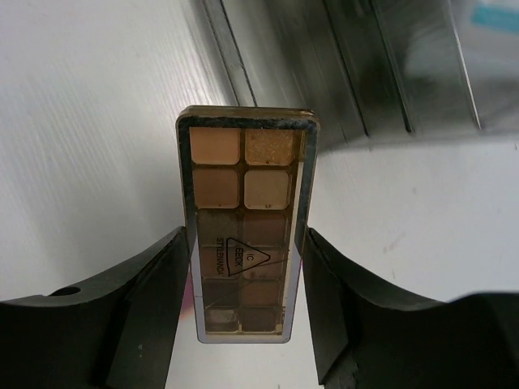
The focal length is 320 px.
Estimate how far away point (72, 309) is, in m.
0.054
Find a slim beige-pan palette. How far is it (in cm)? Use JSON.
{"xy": [247, 158], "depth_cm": 11.8}
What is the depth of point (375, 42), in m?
0.210
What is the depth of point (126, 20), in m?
0.259
